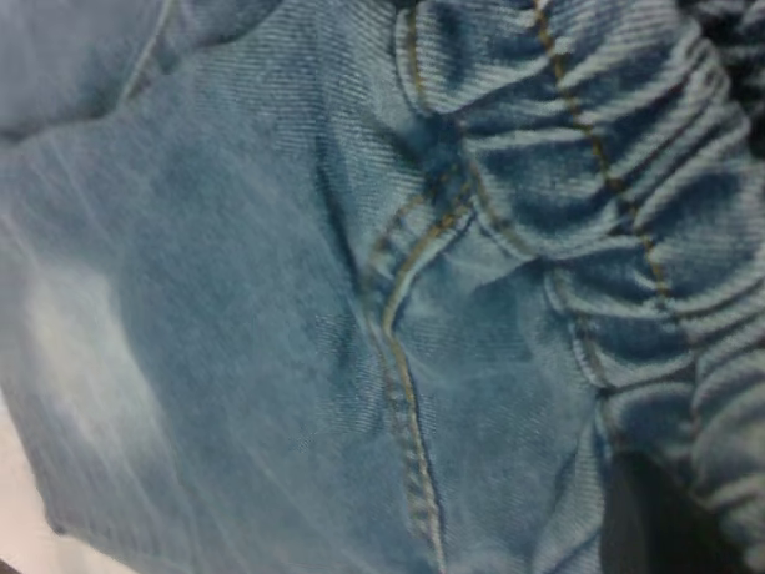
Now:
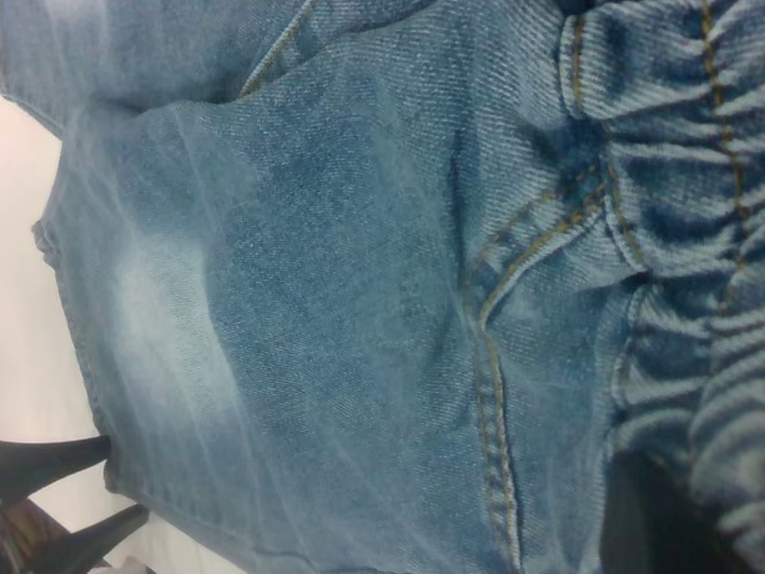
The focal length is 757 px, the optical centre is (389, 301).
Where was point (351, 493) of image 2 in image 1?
[280, 513]
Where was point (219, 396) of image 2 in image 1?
[143, 424]
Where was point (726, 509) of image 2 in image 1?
on the gripper
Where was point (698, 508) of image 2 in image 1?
on the gripper
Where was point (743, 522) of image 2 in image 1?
on the gripper
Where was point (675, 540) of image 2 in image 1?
on the gripper
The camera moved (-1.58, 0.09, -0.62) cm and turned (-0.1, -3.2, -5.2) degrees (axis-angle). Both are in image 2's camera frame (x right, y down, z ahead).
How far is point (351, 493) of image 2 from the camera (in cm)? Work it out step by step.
In image 1: (280, 513)
Lens distortion: small
With the camera's turn undone = (280, 513) rotated by (0.1, 3.2, 5.2) degrees = (304, 501)
Disparity in x = 304 − 351 = -47 px
Pixels from centre = 304 − 389 = -85 px
Depth = (focal length × move right − pixels from centre × move ahead) / disparity = (757 × (-1.58) − (-85) × (-0.62)) / (-47) = (-1196.06 − 52.7) / (-47) = -1248.76 / (-47) = 26.6 cm
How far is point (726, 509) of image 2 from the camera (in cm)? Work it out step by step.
In image 1: it moves with the camera, so can't triangulate
Depth ≈ 10.7 cm
